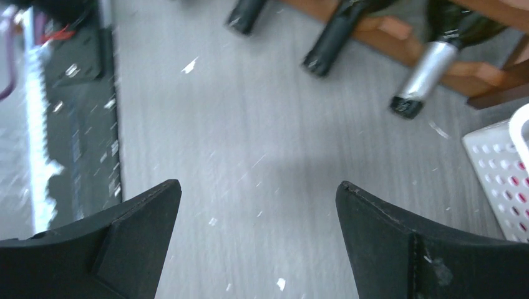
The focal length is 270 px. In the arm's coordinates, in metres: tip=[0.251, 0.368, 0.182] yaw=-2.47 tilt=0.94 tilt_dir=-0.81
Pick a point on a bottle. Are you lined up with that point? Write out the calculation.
Bottle: pixel (461, 28)
Going straight down, the gripper lands at: (274, 177)
Error right in the image: about 0.169 m
Error up in the image: about 0.132 m
Image right, in the arm's axes = (cos(yaw), sin(yaw)) = (cos(-2.47), sin(-2.47)) = (-0.783, -0.622)
Image up, in the arm's axes = (-sin(yaw), cos(yaw)) = (0.622, -0.783)
Move = error right * image right + error up * image up = 0.169 * (-0.783, -0.622) + 0.132 * (0.622, -0.783) = (-0.050, -0.208) m
Target = tip + move = (0.251, 0.368) + (-0.050, -0.208) = (0.201, 0.160) m
Distance to move = sqrt((-0.050)^2 + (-0.208)^2) = 0.214 m
Lined up (within 0.02 m)? 0.214 >= 0.02, so no
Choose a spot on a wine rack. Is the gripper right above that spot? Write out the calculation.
Wine rack: pixel (493, 85)
Going straight down, the gripper lands at: (274, 177)
Error right in the image: about 0.200 m
Error up in the image: about 0.083 m
Image right, in the arm's axes = (cos(yaw), sin(yaw)) = (cos(-2.47), sin(-2.47)) = (-0.783, -0.622)
Image up, in the arm's axes = (-sin(yaw), cos(yaw)) = (0.622, -0.783)
Move = error right * image right + error up * image up = 0.200 * (-0.783, -0.622) + 0.083 * (0.622, -0.783) = (-0.105, -0.189) m
Target = tip + move = (0.251, 0.368) + (-0.105, -0.189) = (0.146, 0.179) m
Distance to move = sqrt((-0.105)^2 + (-0.189)^2) = 0.216 m
Lined up (within 0.02 m)? 0.216 >= 0.02, so no
